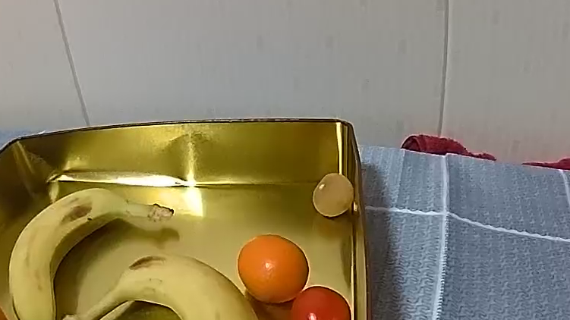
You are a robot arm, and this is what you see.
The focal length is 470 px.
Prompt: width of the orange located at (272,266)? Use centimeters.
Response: 3.6 cm

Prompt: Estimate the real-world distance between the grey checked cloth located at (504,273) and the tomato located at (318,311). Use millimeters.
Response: 124 mm

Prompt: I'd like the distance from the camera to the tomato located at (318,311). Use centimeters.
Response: 20.8 cm

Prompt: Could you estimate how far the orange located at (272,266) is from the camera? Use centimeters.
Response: 22.9 cm

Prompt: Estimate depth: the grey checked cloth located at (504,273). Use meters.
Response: 0.236 m

